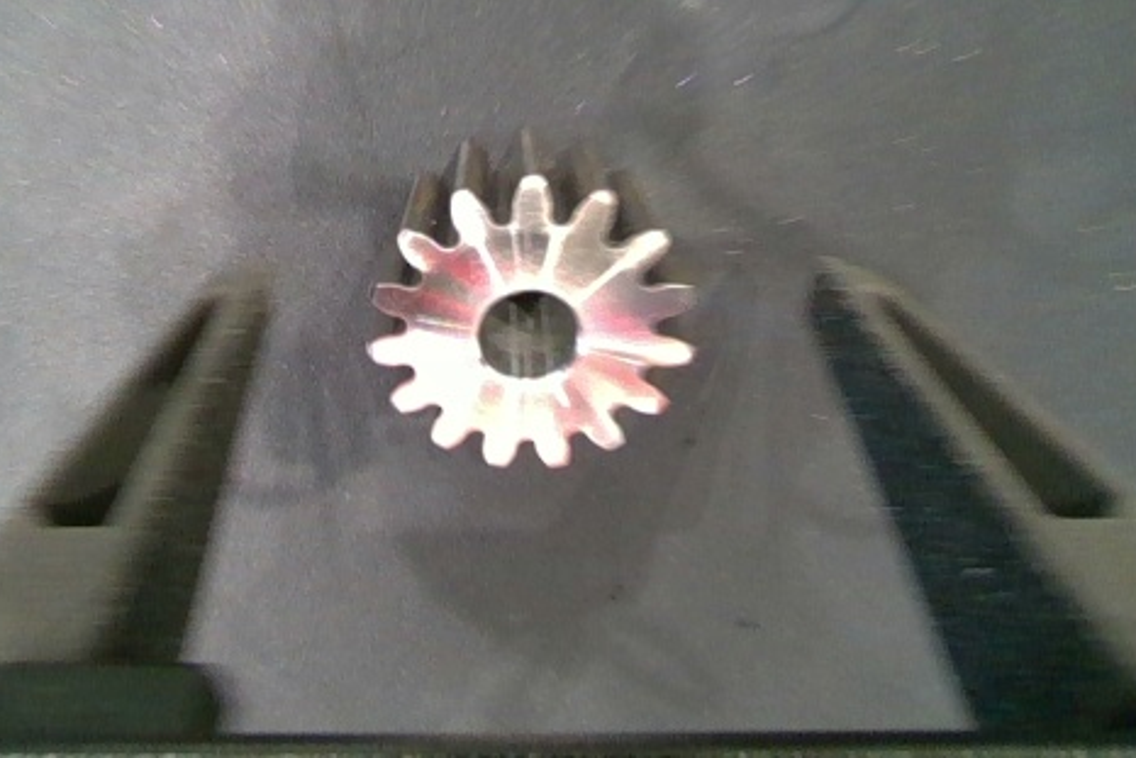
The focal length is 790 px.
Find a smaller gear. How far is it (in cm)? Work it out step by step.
Pixel: (530, 344)
Edge pixels: (398, 238), (663, 398)
Apparent size = √((663 - 398)² + (398 - 238)²) = 310 px
Actual size ≈ 4.8 cm
Depth = focal length · actual size / apparent size = 790 · 4.8 / 310 = 12.2 cm
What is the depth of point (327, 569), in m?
0.185
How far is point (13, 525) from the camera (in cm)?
7.5
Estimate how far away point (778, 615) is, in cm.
18.7
